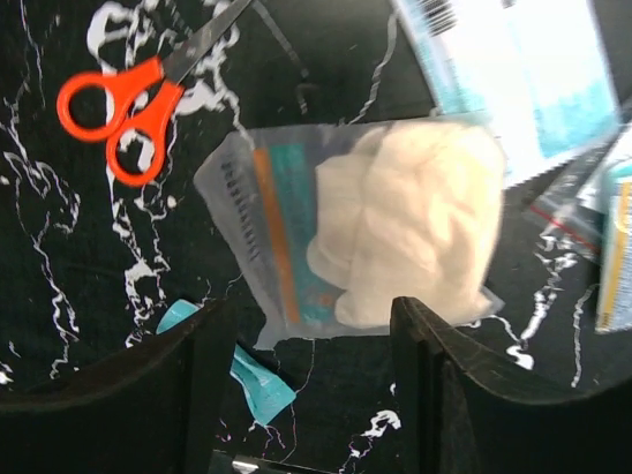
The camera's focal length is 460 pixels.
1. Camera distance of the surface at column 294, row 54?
16.6 cm.
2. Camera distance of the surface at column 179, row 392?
9.4 cm.
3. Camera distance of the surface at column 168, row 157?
18.6 cm.
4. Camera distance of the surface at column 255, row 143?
18.0 cm.
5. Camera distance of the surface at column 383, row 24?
15.9 cm.
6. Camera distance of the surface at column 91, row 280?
21.4 cm.
